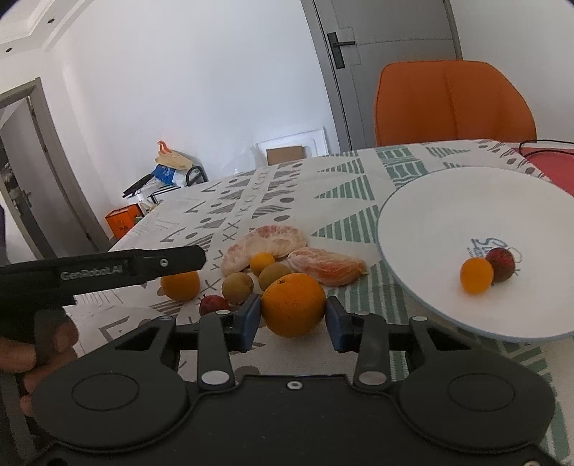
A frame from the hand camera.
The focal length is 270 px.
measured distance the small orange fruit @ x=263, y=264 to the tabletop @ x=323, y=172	21.8 cm.
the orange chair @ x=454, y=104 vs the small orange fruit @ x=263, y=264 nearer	The small orange fruit.
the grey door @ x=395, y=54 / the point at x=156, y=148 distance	180.5 cm.
